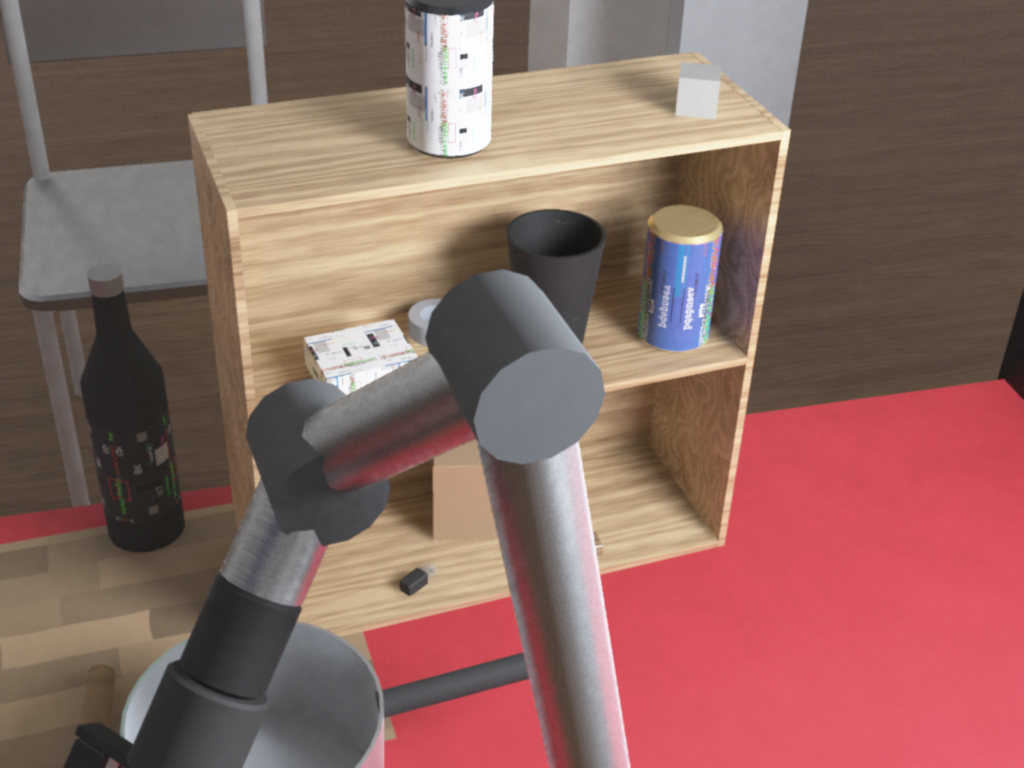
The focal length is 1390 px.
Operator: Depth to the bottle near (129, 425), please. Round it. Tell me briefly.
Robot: It's roughly 1.3 m from the lens.
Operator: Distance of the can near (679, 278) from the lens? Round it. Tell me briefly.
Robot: That's 1.2 m.
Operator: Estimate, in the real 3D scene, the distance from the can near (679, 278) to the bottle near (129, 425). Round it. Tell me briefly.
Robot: approx 0.5 m
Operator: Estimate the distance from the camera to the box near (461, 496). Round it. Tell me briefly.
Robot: It's roughly 1.4 m from the lens.
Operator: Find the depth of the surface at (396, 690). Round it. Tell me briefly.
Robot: It's roughly 1.1 m from the lens.
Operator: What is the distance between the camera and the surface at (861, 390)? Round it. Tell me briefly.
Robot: Around 2.7 m.
